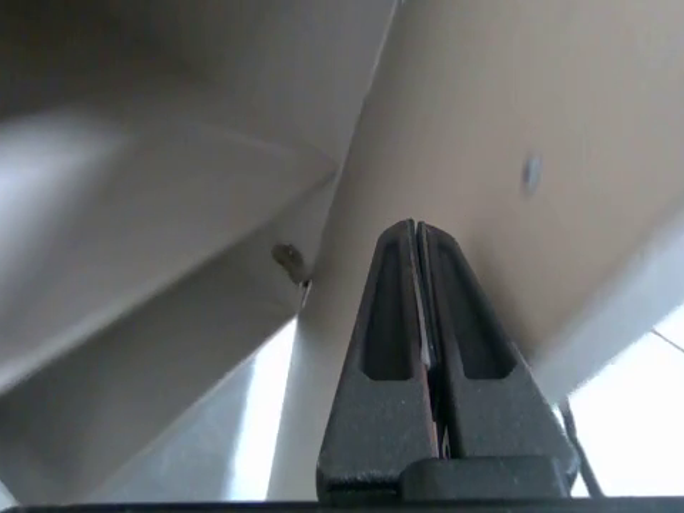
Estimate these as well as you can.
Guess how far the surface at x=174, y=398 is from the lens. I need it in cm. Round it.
57 centimetres
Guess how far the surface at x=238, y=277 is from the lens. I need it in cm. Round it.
72 centimetres
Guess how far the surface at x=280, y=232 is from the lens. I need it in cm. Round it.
64 centimetres
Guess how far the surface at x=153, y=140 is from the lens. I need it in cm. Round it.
49 centimetres
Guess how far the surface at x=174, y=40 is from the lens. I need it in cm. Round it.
59 centimetres
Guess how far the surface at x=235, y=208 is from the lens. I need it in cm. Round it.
44 centimetres
